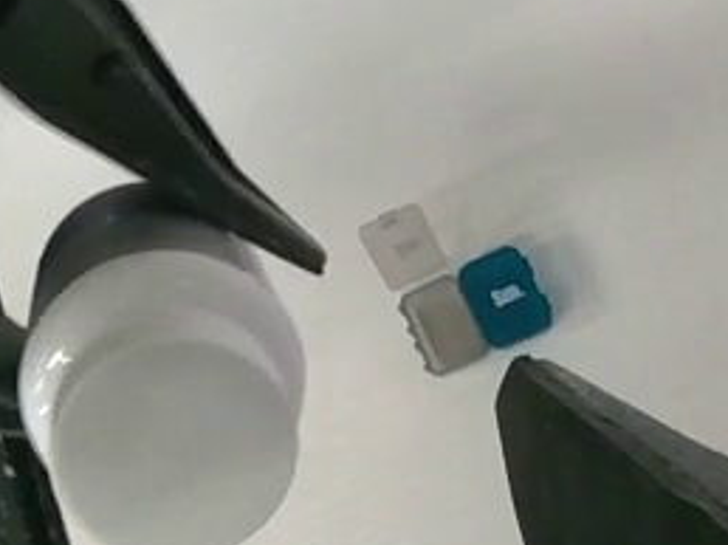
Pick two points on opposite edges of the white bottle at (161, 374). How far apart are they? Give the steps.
Physical size ≈ 4.7 cm
Edges: (24, 362), (302, 388)
Size in the image = √((302 − 24)² + (388 − 362)²) = 279 px
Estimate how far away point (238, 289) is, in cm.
18.6
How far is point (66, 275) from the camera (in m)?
0.202
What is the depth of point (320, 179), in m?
0.535
